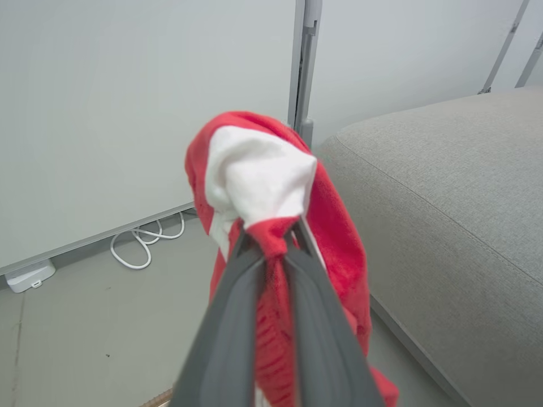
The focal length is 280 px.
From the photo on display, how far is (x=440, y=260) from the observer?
361 mm

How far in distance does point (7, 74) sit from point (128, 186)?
0.290 m

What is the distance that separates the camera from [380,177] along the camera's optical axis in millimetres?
444

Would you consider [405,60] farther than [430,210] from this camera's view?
Yes

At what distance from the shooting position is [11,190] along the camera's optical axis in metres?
0.521

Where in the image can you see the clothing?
(258, 169)

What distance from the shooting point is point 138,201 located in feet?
2.228

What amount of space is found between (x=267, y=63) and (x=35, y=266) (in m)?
0.729

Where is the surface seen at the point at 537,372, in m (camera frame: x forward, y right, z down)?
(0.282, 0.295, 0.188)

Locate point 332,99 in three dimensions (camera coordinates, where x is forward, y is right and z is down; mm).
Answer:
(816, 185, -315)

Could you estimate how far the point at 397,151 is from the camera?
45.9 cm

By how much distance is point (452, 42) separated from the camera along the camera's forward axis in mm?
925

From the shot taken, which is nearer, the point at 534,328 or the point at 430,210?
the point at 534,328

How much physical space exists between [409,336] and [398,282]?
98 mm

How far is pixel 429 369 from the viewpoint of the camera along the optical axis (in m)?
0.445

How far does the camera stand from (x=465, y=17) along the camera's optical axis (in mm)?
876

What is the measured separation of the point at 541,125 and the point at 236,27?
0.660 metres
